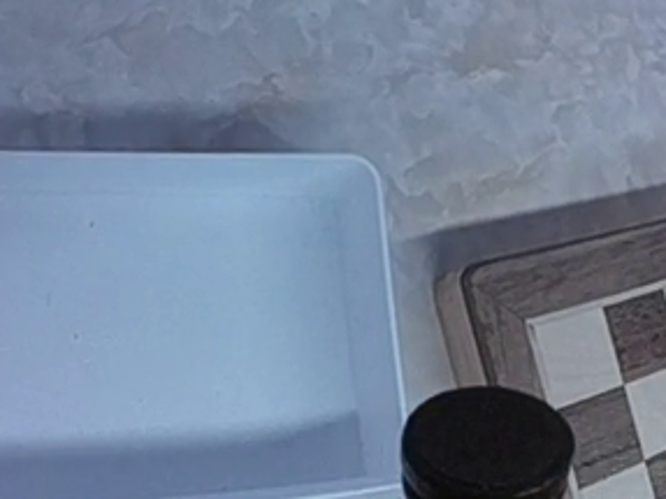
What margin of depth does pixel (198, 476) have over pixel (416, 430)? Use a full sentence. Compared with pixel (416, 430), pixel (198, 476) is farther from the lens by 174 mm.
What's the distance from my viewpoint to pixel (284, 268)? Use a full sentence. Pixel (284, 268) sits 277 mm from the camera.
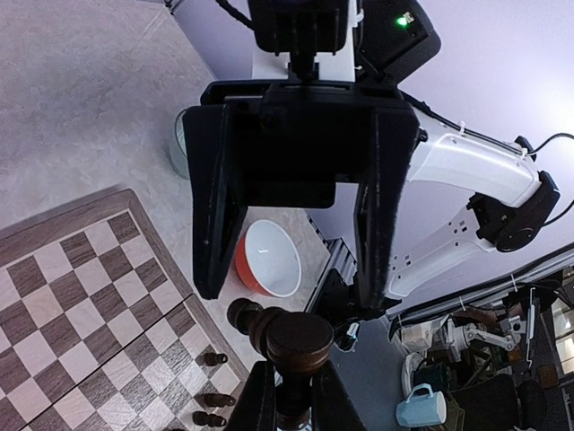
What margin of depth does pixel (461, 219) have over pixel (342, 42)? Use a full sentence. Compared with pixel (342, 42), pixel (461, 219) is farther from the lens by 301 mm.
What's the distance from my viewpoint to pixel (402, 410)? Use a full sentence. Pixel (402, 410) sits 620 mm from the camera.
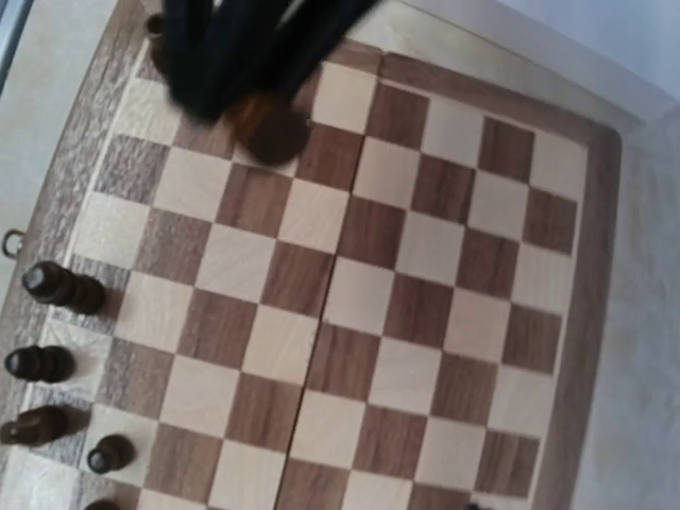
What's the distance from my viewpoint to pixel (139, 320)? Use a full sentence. Pixel (139, 320) sits 232 mm from the camera.
